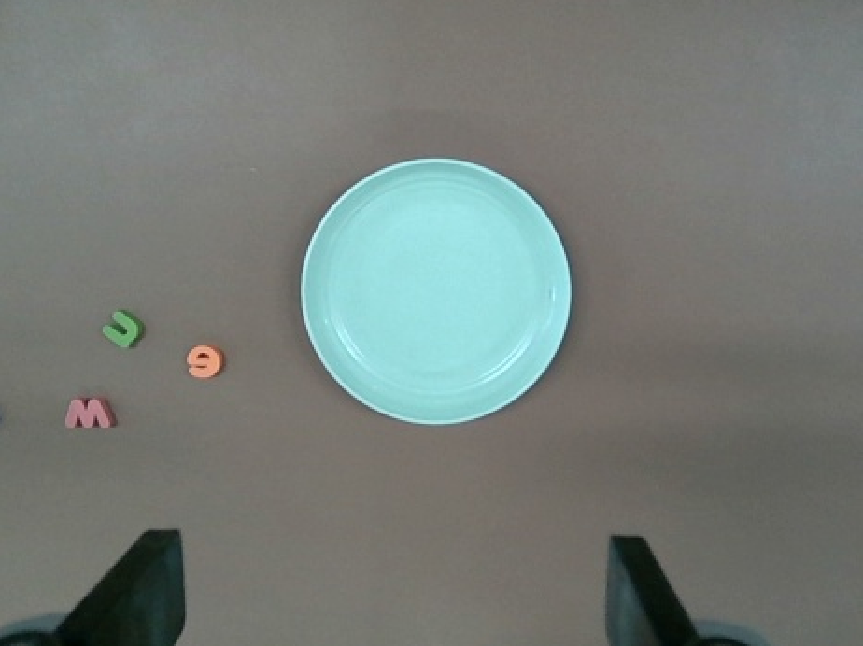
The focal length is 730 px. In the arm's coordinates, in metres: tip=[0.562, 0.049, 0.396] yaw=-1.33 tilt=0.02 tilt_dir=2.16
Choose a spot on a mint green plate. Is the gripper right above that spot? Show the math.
Mint green plate: at (438, 290)
Where the gripper would land: (438, 303)
Offset right in the image ≈ 0.000 m
Offset up in the image ≈ 0.011 m
Image right, in the arm's axes = (cos(yaw), sin(yaw)) = (cos(-1.33), sin(-1.33)) = (0.238, -0.971)
Image up, in the arm's axes = (-sin(yaw), cos(yaw)) = (0.971, 0.238)
Move = offset right × image right + offset up × image up = 0.000 × (0.238, -0.971) + 0.011 × (0.971, 0.238) = (0.011, 0.003) m
Target = tip + move = (0.562, 0.049) + (0.011, 0.003) = (0.573, 0.052) m
Length of the move = √(0.011² + 0.003²) = 0.011 m
Lined up (within 0.02 m)? 0.011 < 0.02, so yes
